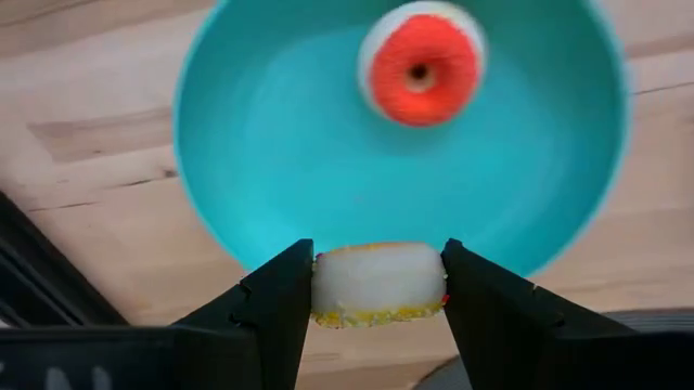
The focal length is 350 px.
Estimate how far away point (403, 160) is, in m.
0.175
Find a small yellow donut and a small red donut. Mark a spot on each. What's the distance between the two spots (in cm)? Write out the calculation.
Small yellow donut: at (377, 284), depth ≈ 8.7 cm
Small red donut: at (421, 66), depth ≈ 13.1 cm
Offset across the image ≈ 7.4 cm
Depth offset = 13.1 - 8.7 = 4.4 cm
Straight-line distance = √(offset across the image² + depth offset²) = √(7.4² + 4.4²) = 8.6 cm
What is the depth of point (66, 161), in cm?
19.4
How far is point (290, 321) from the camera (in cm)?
7.6
